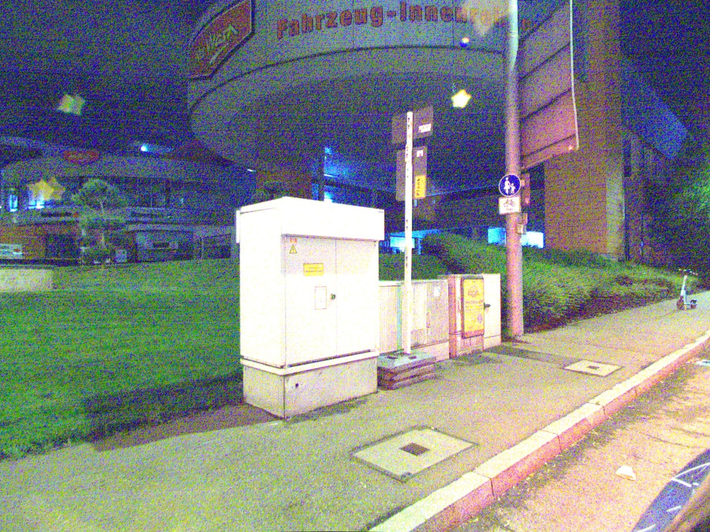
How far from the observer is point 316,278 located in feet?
13.6

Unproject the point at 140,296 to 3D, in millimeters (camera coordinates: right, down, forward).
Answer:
(-3681, 499, 7380)

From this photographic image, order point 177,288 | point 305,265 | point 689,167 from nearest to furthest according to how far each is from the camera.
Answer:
point 305,265 → point 177,288 → point 689,167

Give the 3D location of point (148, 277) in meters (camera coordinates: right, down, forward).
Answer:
(-4.87, 0.27, 10.15)

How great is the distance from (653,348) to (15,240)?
64.9 meters

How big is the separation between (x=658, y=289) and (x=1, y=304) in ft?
72.2

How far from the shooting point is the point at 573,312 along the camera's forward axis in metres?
11.5

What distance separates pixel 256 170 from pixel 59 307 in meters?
45.1

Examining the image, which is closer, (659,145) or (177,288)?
(177,288)

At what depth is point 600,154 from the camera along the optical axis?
81.4 feet

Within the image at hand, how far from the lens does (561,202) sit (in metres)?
26.2

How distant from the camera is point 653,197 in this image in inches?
1472

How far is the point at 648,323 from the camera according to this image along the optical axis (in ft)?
33.7

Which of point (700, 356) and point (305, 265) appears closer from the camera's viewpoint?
point (305, 265)

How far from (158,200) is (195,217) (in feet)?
39.2

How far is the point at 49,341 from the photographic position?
16.0 feet

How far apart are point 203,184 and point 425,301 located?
55.5 meters

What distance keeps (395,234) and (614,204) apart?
114 feet

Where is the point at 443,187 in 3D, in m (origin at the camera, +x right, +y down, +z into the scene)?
(11.40, -9.77, 57.57)

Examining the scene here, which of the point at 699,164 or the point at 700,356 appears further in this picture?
the point at 699,164

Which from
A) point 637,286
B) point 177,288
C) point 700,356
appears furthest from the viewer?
point 637,286

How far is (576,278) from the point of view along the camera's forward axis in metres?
11.5

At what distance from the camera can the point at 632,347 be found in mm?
7407
